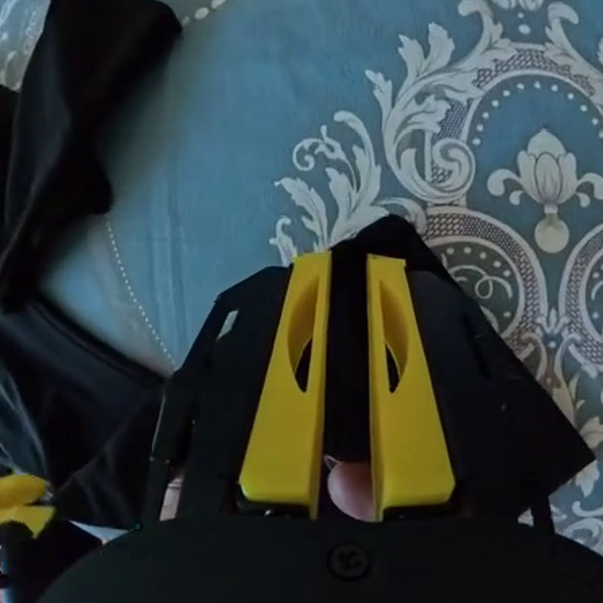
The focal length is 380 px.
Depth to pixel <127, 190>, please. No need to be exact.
Approx. 22 centimeters
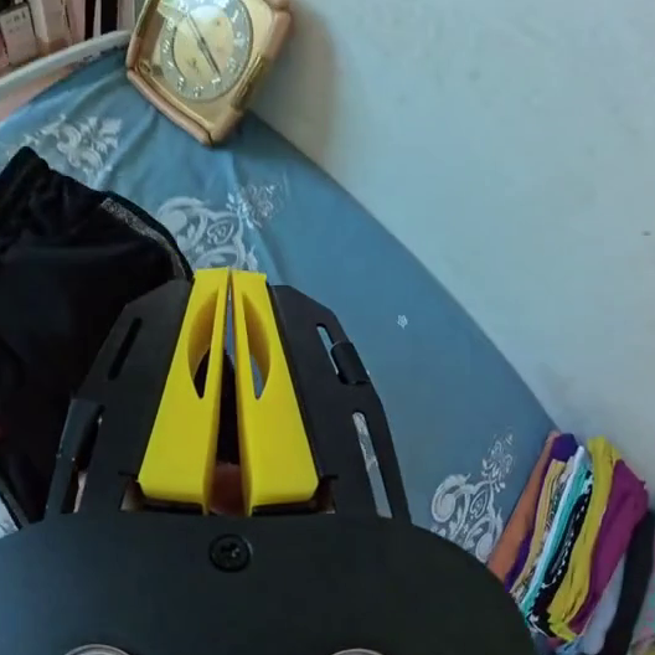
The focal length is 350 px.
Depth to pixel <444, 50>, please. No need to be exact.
Approx. 39 centimeters
